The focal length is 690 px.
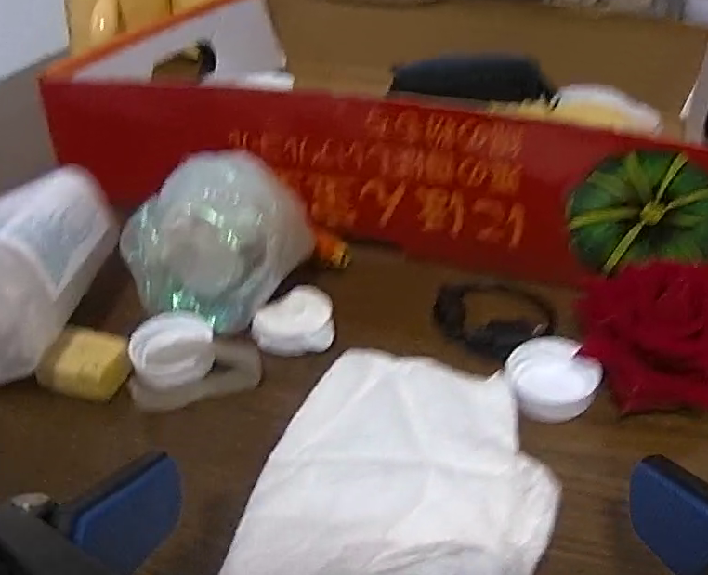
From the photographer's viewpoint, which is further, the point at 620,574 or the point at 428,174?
the point at 428,174

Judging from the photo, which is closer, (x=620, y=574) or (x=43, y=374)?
(x=620, y=574)

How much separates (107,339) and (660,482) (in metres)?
0.183

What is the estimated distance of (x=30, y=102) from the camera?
1.679ft

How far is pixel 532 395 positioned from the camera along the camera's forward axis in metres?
0.202

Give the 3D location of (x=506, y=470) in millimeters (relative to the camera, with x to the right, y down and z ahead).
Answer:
(40, 48, 174)

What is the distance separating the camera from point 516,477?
17.2cm

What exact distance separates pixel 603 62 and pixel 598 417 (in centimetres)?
29.1

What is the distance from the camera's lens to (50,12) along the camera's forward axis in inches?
36.39

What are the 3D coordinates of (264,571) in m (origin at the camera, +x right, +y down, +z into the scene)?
(-0.022, 0.066, 0.152)

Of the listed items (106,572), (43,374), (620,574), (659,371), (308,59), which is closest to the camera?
(106,572)

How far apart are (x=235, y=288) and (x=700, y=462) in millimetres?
161

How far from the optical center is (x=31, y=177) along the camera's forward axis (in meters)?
0.383

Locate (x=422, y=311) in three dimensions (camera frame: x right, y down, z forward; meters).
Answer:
(0.025, 0.009, 0.253)

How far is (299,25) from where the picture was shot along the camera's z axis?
1.579 feet

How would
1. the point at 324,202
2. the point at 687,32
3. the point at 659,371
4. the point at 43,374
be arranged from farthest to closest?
1. the point at 687,32
2. the point at 324,202
3. the point at 43,374
4. the point at 659,371

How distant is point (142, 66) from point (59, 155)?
79mm

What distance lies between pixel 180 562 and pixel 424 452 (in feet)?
0.237

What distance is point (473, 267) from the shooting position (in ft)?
0.889

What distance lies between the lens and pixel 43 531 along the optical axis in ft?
0.259

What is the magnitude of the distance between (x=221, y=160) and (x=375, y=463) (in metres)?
0.123

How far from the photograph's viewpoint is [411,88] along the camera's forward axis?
29.7 centimetres

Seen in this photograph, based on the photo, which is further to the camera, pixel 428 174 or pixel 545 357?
pixel 428 174
